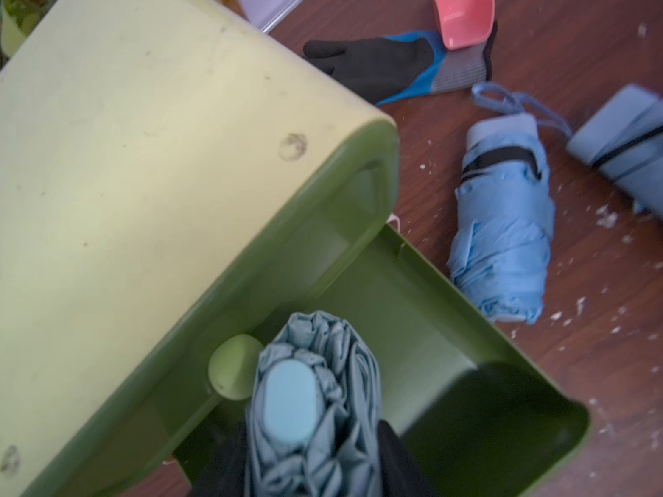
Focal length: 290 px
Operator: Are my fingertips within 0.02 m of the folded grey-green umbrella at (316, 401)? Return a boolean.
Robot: False
